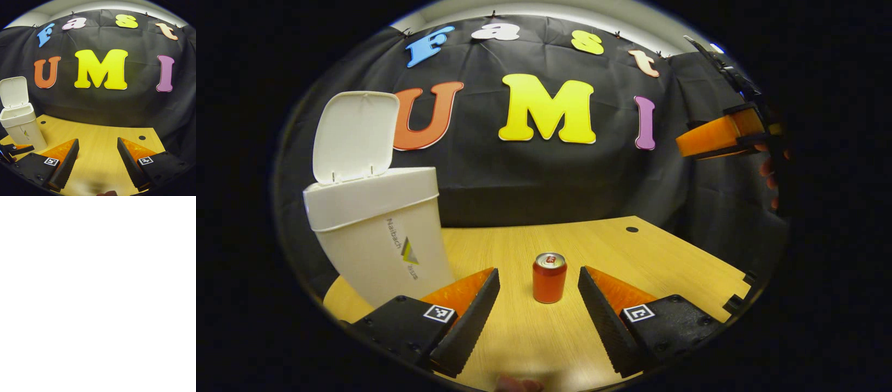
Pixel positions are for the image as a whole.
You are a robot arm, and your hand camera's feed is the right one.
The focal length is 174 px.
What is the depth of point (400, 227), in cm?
15.6
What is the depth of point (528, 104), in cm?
50.9
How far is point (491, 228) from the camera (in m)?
0.620
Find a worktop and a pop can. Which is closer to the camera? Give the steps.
Worktop: pixel (664, 255), depth ~ 45.3 cm
Pop can: pixel (549, 276), depth ~ 27.0 cm
Comparison: 27.0 < 45.3
Closer: pop can
